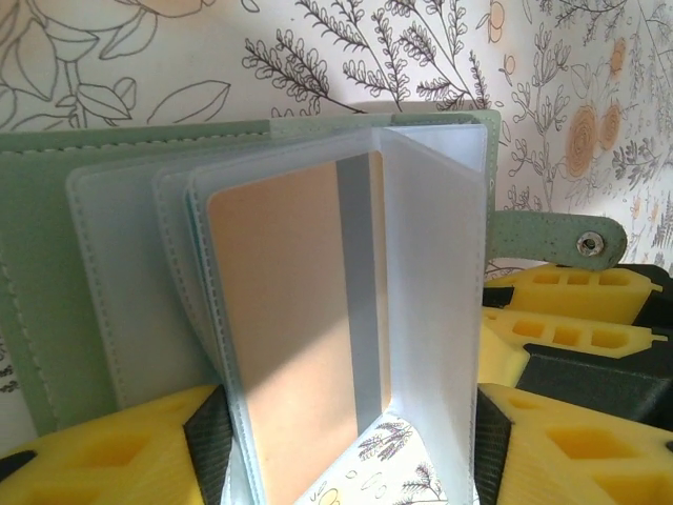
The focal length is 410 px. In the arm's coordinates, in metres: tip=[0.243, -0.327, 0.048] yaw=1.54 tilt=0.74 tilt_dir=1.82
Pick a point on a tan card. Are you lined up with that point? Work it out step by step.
Tan card: at (284, 336)
Where the gripper would land if it went straight down: (302, 372)
Gap right in the picture: about -0.005 m
Gap up in the picture: about 0.012 m
Picture right, in the arm's axes = (cos(yaw), sin(yaw)) = (cos(1.54), sin(1.54)) = (0.031, 1.000)
Picture up, in the arm's axes = (-sin(yaw), cos(yaw)) = (-1.000, 0.031)
Move = gap right * picture right + gap up * picture up = -0.005 * (0.031, 1.000) + 0.012 * (-1.000, 0.031) = (-0.012, -0.005) m
Goal = tip + move = (0.243, -0.327) + (-0.012, -0.005) = (0.231, -0.332) m
Length of the move = sqrt((-0.012)^2 + (-0.005)^2) = 0.013 m
Lined up (within 0.02 m)? 0.013 < 0.02, so yes
